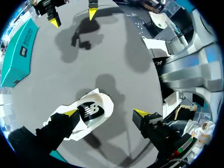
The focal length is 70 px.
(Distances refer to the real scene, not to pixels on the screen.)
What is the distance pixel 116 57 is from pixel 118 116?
229 millimetres

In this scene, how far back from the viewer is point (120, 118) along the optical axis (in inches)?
10.32

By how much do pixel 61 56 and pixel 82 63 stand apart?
0.336ft

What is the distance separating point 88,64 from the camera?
25.7cm

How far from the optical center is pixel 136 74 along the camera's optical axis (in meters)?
0.28

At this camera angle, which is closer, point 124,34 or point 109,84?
point 109,84

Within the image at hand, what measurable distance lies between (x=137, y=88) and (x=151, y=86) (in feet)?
0.26

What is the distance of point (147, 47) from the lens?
0.31 meters

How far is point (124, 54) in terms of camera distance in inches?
11.12

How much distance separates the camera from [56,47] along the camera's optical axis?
23.8 cm

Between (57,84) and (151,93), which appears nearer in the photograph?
(57,84)

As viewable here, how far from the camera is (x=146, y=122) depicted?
6.3cm

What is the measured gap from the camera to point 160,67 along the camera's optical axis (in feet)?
1.97

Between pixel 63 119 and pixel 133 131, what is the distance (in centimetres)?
31.0

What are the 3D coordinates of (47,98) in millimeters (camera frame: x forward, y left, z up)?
(218, 255, -62)

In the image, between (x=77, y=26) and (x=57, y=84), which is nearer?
(x=57, y=84)

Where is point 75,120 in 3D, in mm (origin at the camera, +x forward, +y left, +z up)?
(85, 47, -50)
